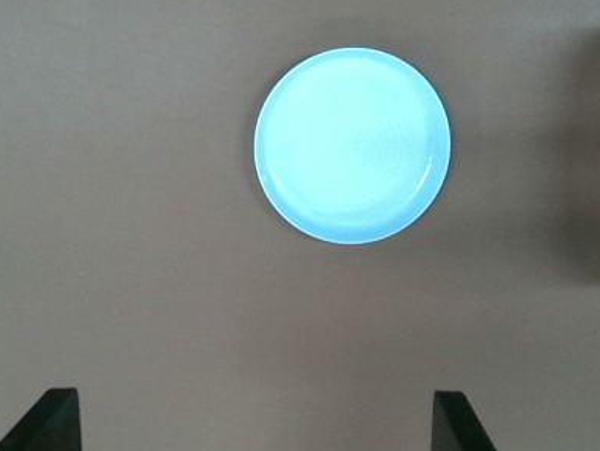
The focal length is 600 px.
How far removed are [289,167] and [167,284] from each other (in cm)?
17.4

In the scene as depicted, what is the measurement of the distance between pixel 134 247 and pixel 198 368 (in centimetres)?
14.3

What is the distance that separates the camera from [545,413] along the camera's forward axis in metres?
0.646

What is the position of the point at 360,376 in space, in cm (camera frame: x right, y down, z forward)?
(6.3, 15.7, 63.6)

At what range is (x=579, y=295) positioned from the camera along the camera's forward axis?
61.6cm

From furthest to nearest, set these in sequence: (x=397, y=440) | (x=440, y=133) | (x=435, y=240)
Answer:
(x=397, y=440), (x=435, y=240), (x=440, y=133)

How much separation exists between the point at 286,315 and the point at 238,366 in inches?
2.98

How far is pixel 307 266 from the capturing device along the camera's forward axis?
1.996ft

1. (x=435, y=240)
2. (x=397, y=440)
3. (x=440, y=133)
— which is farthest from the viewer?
(x=397, y=440)

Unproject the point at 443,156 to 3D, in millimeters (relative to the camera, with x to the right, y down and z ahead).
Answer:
(136, -66, 567)

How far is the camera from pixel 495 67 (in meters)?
0.565

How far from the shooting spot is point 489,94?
0.571 metres

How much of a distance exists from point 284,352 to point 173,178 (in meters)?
0.213

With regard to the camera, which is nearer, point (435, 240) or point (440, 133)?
point (440, 133)

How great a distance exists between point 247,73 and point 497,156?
25.6cm

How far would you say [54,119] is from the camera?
574 mm

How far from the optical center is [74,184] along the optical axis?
1.931 feet

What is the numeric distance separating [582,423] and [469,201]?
27.7cm

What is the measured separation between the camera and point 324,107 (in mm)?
566

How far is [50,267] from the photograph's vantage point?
608mm

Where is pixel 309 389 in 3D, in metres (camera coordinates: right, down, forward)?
(0.010, 0.173, 0.639)

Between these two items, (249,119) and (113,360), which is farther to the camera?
(113,360)

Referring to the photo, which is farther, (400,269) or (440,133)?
(400,269)
